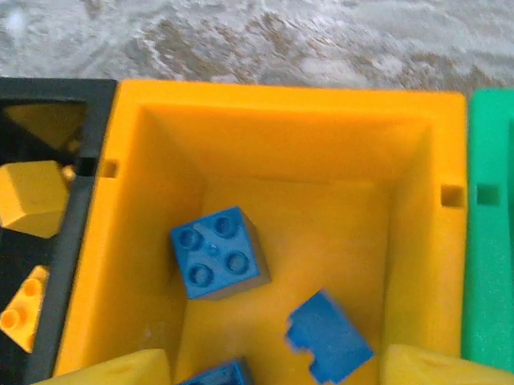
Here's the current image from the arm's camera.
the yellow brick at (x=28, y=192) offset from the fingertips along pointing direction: 0.105 m
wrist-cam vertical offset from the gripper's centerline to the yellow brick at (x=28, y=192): 0.009 m up
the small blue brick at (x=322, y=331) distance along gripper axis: 0.050 m
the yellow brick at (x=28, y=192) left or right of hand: left
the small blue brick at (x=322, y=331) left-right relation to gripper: right
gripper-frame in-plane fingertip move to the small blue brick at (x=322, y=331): 0.020 m right / 0.032 m down
